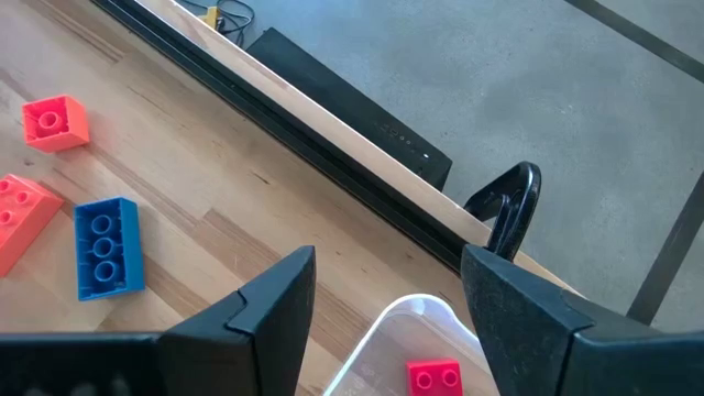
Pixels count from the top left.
If the items were numbered upward starting from the bottom of the picture, which of the blue block at pixel x=108, y=249 or the red block at pixel x=433, y=374 gets the larger number?
the blue block
Looking from the camera, where would a wedge on the blue block at pixel x=108, y=249 stop it from drifting sideways into the red block at pixel x=433, y=374, left or right?
right
If one arm comes in from the left edge of the photo and another from the right, which arm is nearer to the blue block at pixel x=108, y=249, right or left?
left
When shrinking the frame from the right edge only, which survives the crop longest, the red block at pixel x=433, y=374 or the orange block at pixel x=55, y=114?
the orange block
Which of left or right would make the claim 'the orange block at pixel x=55, y=114 isn't on the gripper's ___' a lie, judging by the camera view?
left
